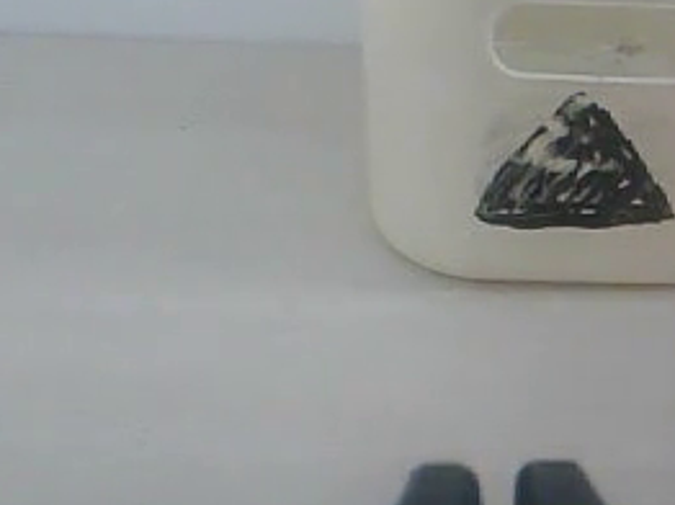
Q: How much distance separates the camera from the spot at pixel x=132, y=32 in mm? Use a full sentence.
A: Relative to the camera, the spot at pixel x=132, y=32 sits at a depth of 668 mm.
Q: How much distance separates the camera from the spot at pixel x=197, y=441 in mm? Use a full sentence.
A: Relative to the camera, the spot at pixel x=197, y=441 sits at a depth of 399 mm.
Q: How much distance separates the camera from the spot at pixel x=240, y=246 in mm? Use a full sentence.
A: Relative to the camera, the spot at pixel x=240, y=246 sits at a depth of 494 mm.
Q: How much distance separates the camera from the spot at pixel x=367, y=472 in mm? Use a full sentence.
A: Relative to the camera, the spot at pixel x=367, y=472 sits at a depth of 386 mm.
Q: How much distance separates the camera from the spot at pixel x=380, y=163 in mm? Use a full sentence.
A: Relative to the camera, the spot at pixel x=380, y=163 sits at a depth of 461 mm.
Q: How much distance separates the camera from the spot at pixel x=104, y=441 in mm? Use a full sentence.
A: Relative to the camera, the spot at pixel x=104, y=441 sits at a depth of 399 mm.
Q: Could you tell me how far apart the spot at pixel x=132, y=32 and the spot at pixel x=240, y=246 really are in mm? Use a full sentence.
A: The distance of the spot at pixel x=132, y=32 from the spot at pixel x=240, y=246 is about 216 mm.
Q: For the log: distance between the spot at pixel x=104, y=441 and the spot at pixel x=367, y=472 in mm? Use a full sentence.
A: The vector from the spot at pixel x=104, y=441 to the spot at pixel x=367, y=472 has a length of 81 mm.
